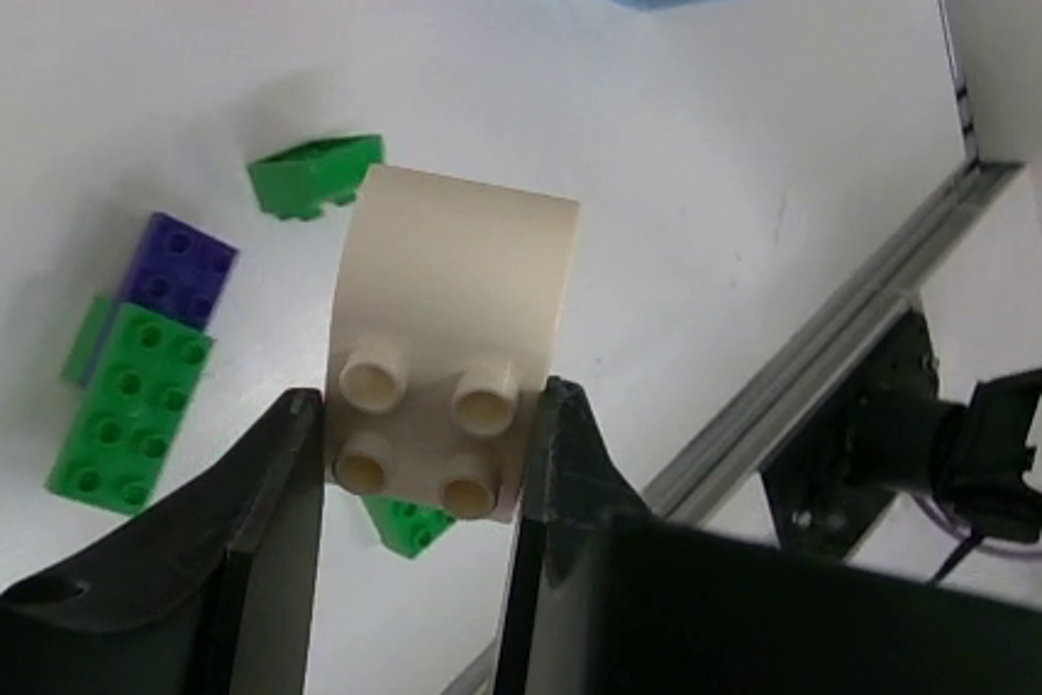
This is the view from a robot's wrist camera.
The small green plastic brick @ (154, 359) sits 30.5 centimetres from the camera.
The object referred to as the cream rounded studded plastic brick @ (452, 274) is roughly 4.8 centimetres long.
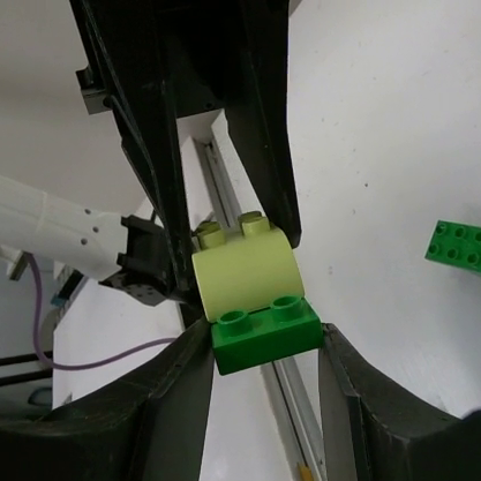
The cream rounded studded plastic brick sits 14.3 centimetres from the camera.
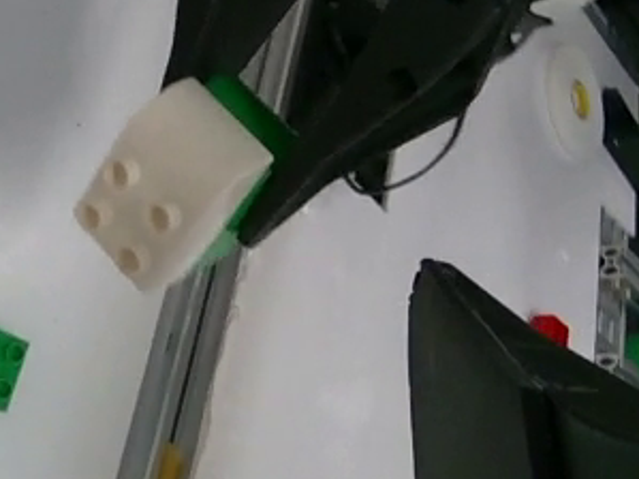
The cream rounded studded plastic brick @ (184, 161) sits 21.2 centimetres from the camera.
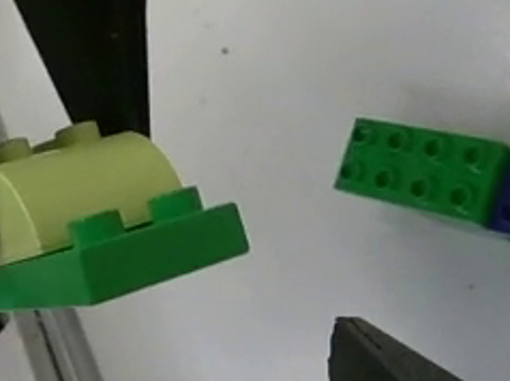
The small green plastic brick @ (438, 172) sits 31.5 centimetres from the camera.
